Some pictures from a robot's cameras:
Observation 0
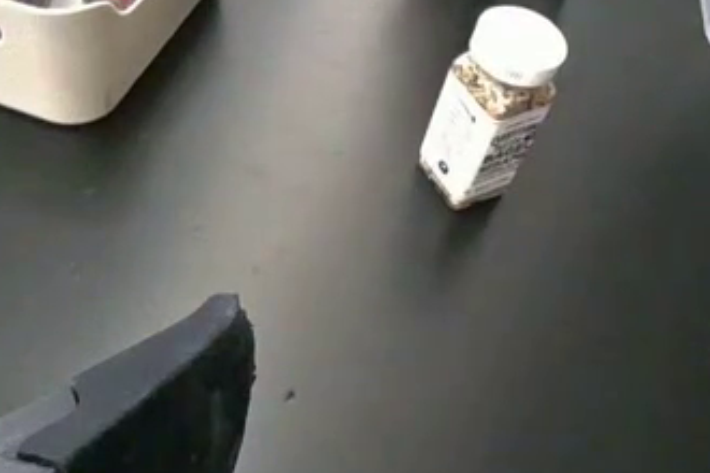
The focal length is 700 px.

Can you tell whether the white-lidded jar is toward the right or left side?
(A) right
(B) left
A
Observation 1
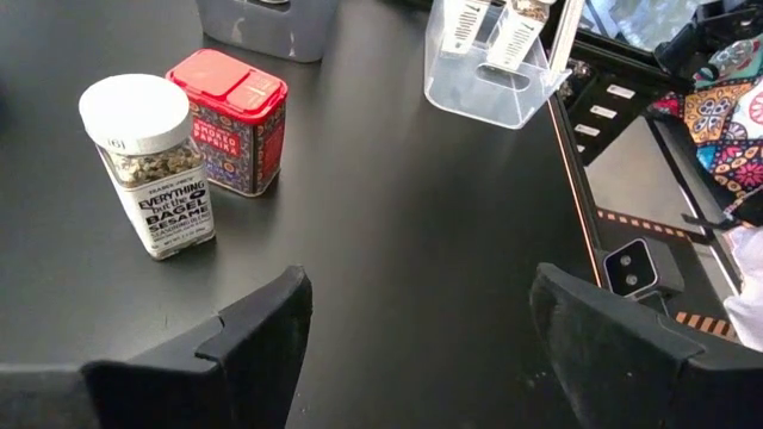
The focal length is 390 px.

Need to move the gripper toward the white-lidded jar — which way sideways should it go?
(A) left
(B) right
A
